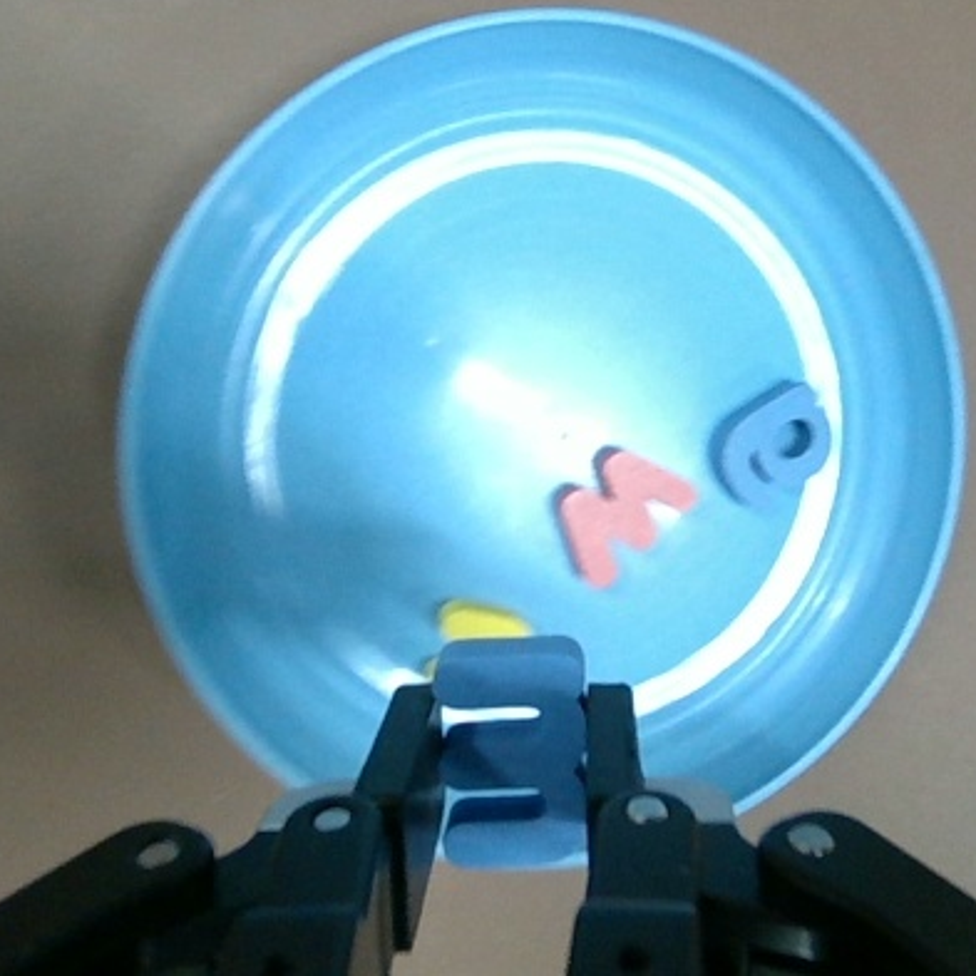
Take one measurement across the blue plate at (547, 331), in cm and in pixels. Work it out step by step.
Actual size ≈ 19.5 cm
Edge pixels: (128, 381), (961, 423)
Apparent size = √((961 − 128)² + (423 − 381)²) = 834 px
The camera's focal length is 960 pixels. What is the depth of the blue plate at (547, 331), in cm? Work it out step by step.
Depth = focal length × actual size ÷ apparent size = 960 × 19.5 ÷ 834 = 22.4 cm
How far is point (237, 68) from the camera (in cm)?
22.3
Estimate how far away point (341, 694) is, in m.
0.224
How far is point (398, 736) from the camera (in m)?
0.141
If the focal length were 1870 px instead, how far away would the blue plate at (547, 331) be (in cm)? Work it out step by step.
Depth = focal length × actual size ÷ apparent size = 1870 × 19.5 ÷ 834 = 43.7 cm
